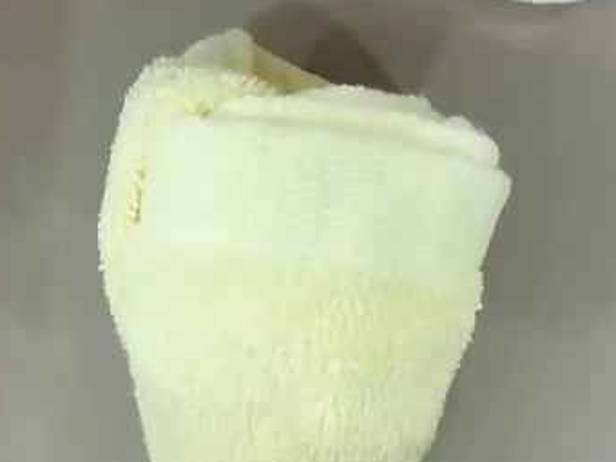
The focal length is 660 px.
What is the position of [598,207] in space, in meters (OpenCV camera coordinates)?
(0.078, -0.007, 0.165)

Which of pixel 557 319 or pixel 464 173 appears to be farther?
pixel 557 319

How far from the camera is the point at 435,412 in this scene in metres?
0.103

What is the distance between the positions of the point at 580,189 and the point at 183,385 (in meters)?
0.119

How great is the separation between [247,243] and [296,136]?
0.65 inches

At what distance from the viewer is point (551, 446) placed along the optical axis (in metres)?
0.176

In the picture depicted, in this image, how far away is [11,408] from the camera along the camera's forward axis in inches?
7.59

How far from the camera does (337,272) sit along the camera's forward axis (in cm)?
9.2

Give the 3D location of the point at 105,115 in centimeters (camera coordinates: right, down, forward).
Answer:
(-5.6, -3.2, 17.4)

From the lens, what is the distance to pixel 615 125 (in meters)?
0.161

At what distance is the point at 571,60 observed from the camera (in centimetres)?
15.9

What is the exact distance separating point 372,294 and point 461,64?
92 millimetres

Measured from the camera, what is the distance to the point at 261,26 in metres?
0.167

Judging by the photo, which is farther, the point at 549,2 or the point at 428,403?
the point at 549,2

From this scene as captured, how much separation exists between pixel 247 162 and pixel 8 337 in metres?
0.136

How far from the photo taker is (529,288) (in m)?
0.170

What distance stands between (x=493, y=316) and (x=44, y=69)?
0.144m

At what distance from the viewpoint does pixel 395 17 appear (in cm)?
16.2

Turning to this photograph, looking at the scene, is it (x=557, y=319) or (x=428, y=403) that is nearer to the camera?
(x=428, y=403)

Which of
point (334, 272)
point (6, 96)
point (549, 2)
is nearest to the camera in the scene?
point (334, 272)

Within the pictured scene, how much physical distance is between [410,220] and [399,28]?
0.284ft

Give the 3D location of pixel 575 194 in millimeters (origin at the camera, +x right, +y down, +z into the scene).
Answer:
(71, -10, 165)

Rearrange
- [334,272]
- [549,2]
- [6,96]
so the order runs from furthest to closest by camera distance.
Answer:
[6,96]
[549,2]
[334,272]
